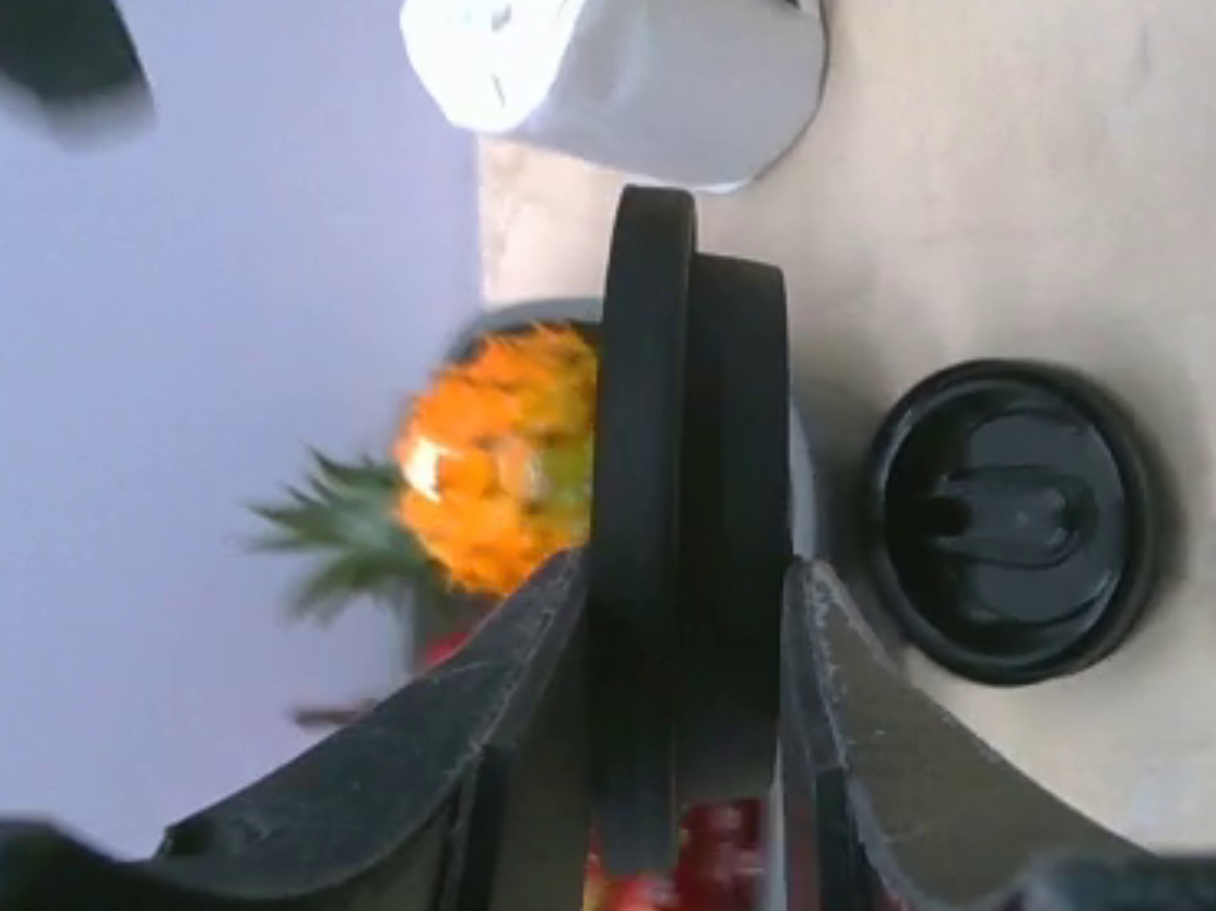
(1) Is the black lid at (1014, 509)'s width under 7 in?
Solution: Yes
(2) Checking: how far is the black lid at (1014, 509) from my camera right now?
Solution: 35.8 cm or so.
